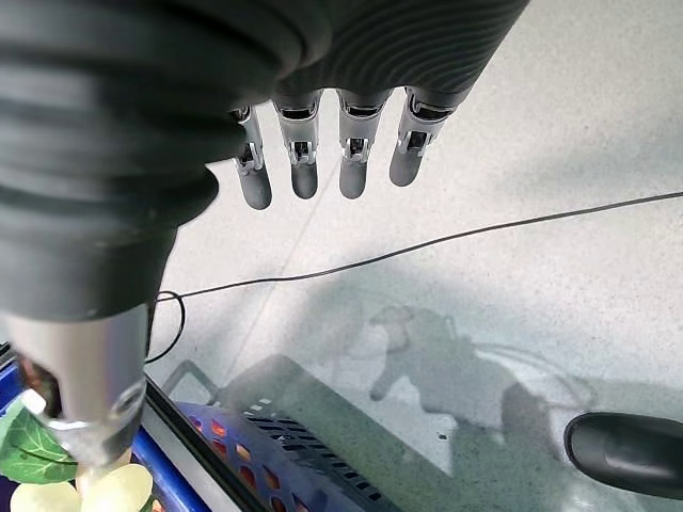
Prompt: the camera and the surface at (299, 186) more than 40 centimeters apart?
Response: no

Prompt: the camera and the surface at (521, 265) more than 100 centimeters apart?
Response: no

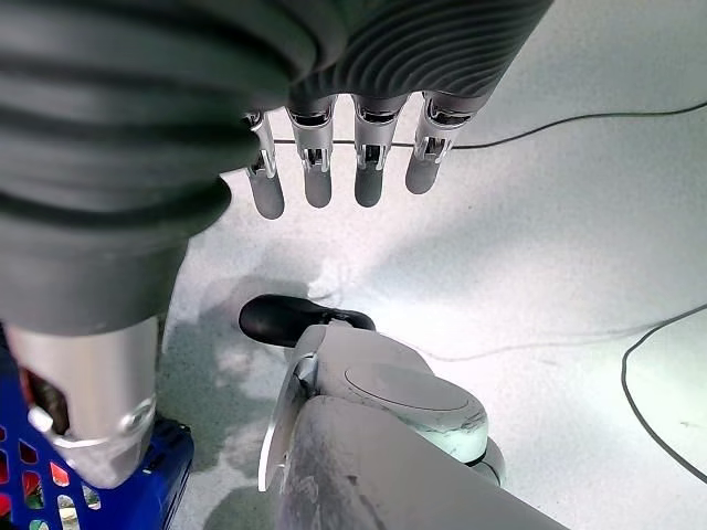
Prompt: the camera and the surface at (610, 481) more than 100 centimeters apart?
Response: no

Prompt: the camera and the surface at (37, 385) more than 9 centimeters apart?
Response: no

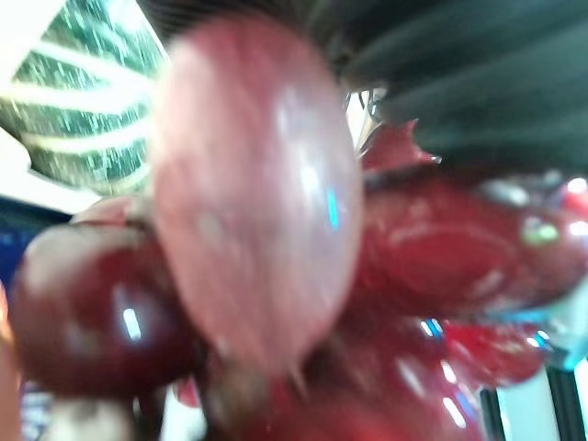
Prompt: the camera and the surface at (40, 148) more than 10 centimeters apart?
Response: yes

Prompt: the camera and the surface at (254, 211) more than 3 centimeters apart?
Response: yes

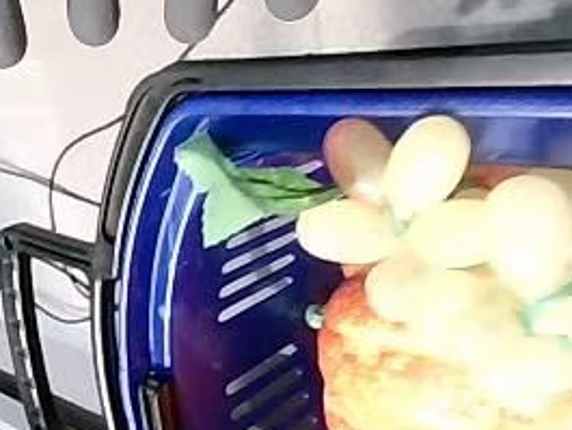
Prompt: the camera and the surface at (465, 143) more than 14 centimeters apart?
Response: yes

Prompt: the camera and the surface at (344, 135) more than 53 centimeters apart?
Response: no

